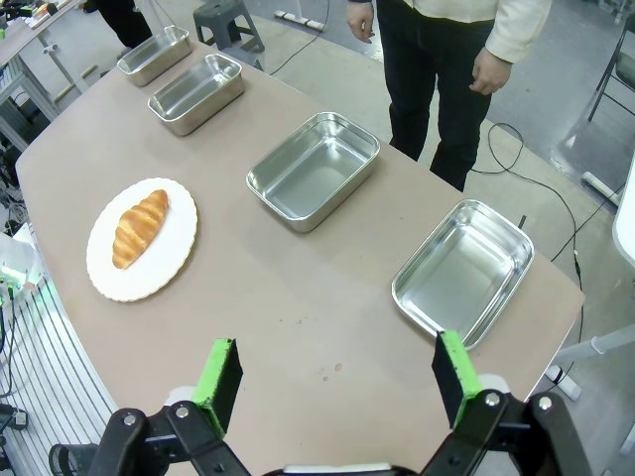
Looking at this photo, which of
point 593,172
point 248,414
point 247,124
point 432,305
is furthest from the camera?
point 593,172

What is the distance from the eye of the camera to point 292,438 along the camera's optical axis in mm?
406

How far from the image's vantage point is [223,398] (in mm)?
112

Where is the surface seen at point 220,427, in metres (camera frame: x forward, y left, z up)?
(0.103, 0.032, -0.059)

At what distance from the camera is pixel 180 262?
1.687 ft

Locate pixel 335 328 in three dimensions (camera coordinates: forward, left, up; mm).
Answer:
(461, -23, -110)

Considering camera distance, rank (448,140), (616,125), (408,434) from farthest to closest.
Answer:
1. (616,125)
2. (448,140)
3. (408,434)

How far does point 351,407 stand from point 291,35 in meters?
2.50

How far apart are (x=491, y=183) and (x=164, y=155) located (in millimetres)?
1456

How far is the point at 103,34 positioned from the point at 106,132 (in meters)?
1.91

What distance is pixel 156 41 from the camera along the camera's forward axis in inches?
30.76

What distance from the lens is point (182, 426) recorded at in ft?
0.28

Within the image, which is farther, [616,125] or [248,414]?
[616,125]

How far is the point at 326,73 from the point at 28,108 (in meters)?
1.88

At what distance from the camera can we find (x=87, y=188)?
63.1 centimetres

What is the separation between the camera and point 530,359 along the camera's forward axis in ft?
1.33

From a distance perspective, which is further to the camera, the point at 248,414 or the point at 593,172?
the point at 593,172

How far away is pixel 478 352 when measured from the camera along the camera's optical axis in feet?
1.39

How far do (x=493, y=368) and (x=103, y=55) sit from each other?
2.68 metres

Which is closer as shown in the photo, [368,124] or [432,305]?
[432,305]

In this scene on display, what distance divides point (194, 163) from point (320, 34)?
2.08 metres

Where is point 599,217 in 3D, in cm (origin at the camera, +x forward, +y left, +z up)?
(138.9, -140.6, 13.8)

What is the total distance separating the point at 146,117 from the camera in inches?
27.35
